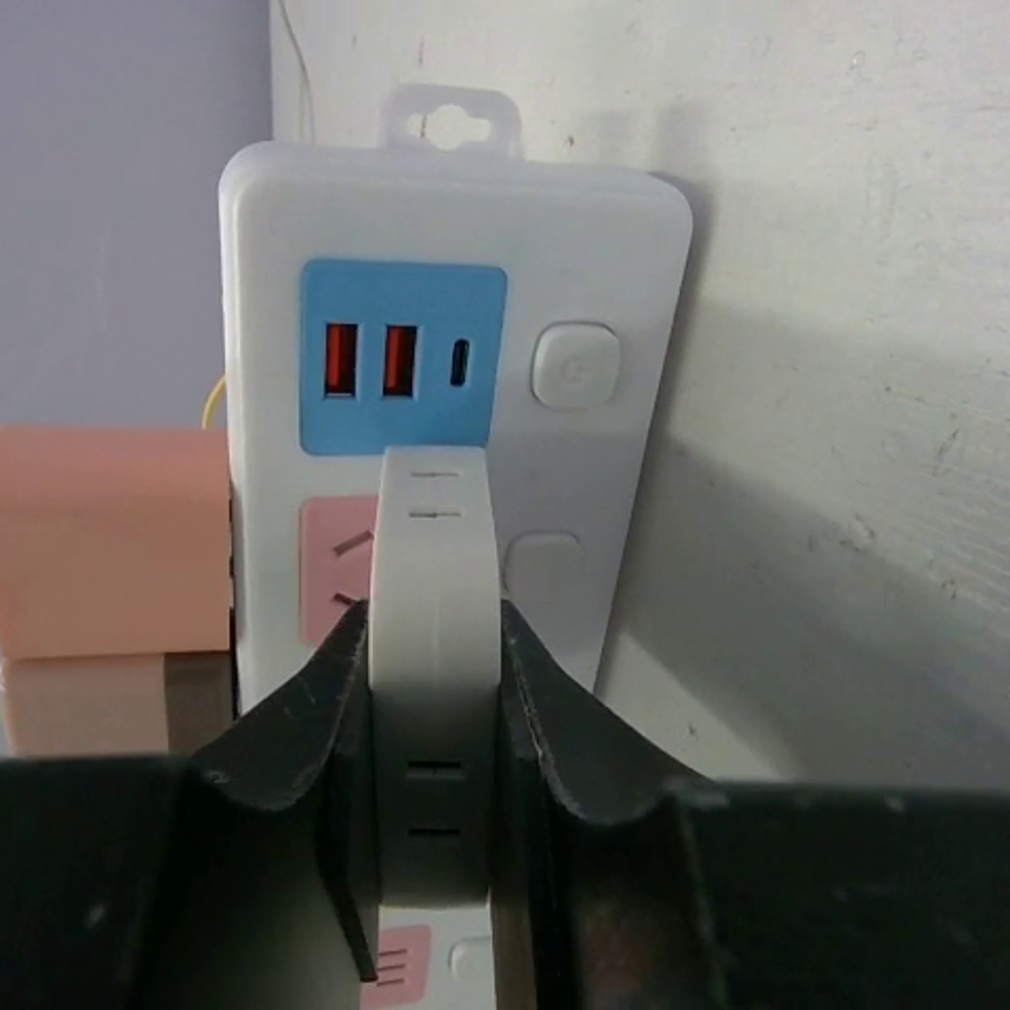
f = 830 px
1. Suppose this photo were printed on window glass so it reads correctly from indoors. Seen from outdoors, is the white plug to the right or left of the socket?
right
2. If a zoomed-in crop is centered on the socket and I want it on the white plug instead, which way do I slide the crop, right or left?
left
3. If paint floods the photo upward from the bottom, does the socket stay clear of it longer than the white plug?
yes
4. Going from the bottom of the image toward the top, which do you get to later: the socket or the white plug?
the socket
